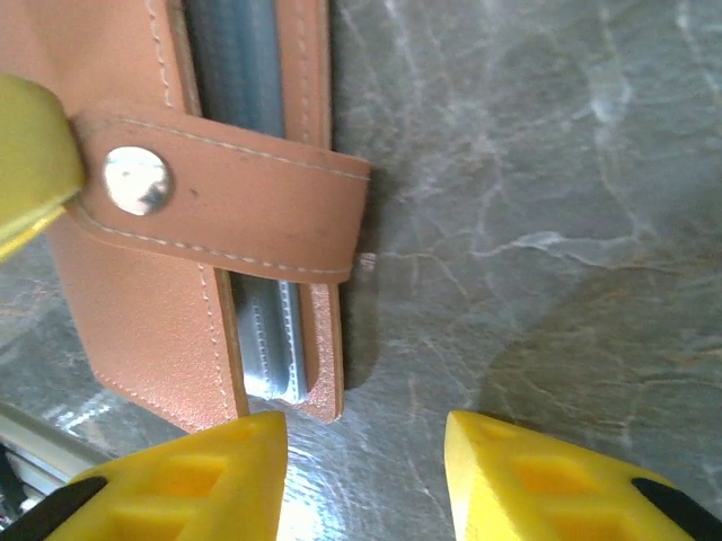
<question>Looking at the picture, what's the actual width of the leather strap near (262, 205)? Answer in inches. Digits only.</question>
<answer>0.9</answer>
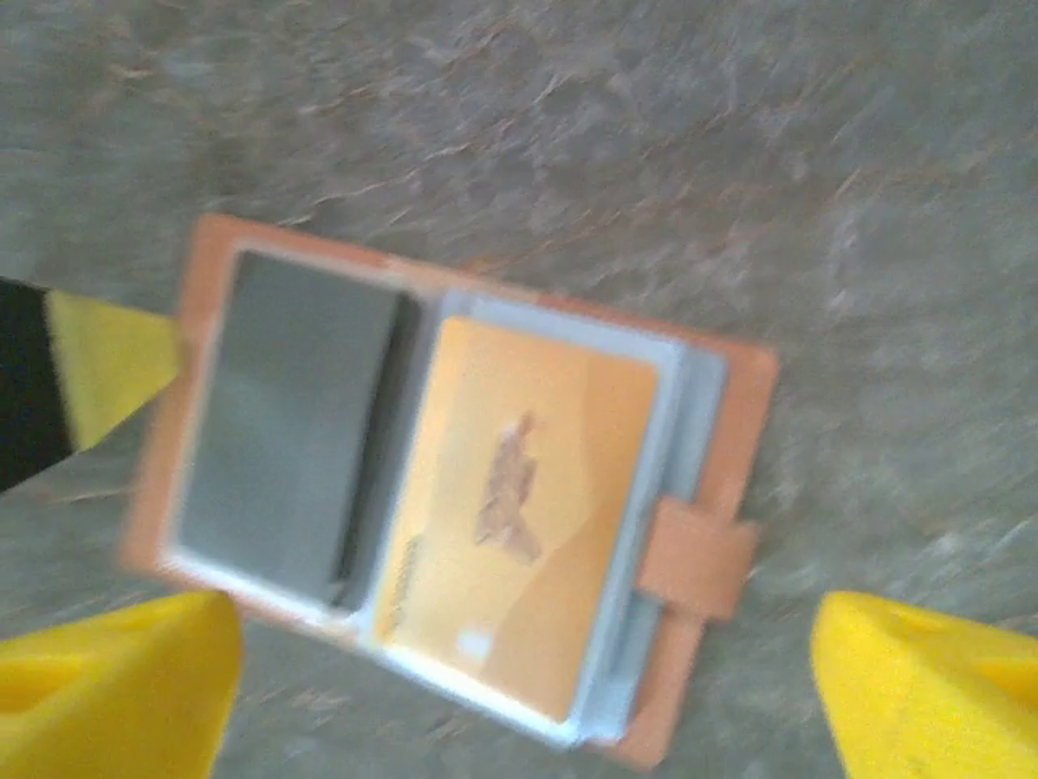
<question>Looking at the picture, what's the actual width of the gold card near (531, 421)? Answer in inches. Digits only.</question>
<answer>2.1</answer>
